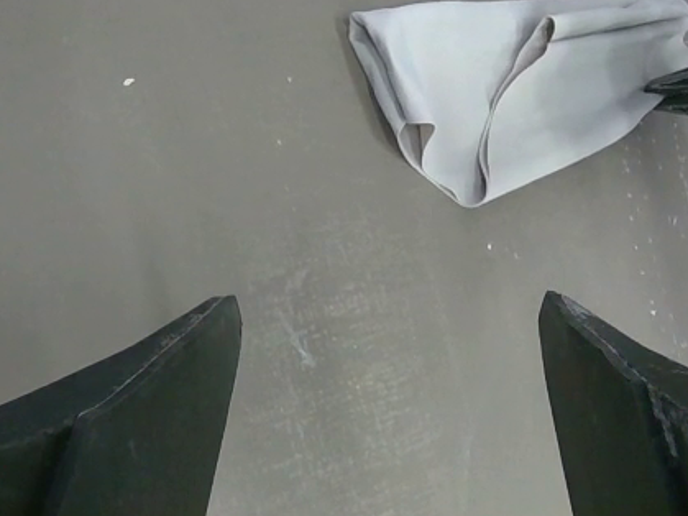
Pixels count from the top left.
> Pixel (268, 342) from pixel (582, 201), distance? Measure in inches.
7.1 in.
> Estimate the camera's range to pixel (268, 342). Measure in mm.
248 mm.
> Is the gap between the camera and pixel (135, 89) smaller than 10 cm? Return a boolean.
False
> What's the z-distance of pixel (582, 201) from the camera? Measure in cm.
32.4 cm.
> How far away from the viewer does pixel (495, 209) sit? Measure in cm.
30.1 cm.
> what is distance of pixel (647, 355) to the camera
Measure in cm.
10.2 cm.
